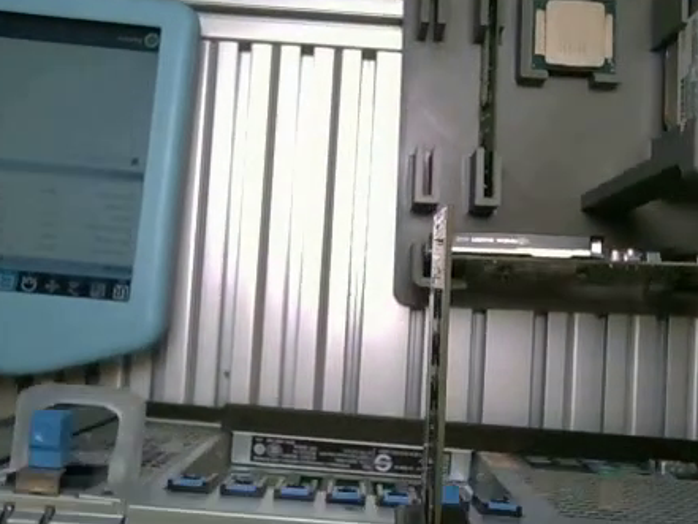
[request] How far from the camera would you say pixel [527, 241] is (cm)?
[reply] 31.3 cm
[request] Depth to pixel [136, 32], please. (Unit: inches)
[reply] 15.0 in
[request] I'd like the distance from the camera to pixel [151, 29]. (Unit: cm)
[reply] 38.0 cm
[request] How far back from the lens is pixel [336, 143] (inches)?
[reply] 15.9 in
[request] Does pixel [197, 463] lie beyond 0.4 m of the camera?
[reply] No
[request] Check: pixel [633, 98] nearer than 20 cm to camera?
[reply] No
